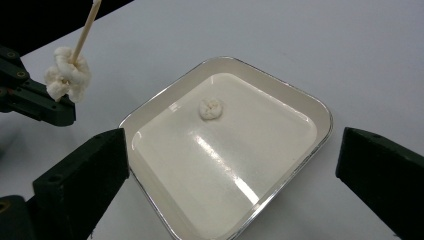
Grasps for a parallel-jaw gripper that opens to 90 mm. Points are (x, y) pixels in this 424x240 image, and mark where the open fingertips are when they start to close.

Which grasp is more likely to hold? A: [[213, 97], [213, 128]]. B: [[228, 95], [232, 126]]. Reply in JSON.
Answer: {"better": "A", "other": "slips"}

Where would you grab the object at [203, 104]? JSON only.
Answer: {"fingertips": [[190, 119], [233, 105]]}

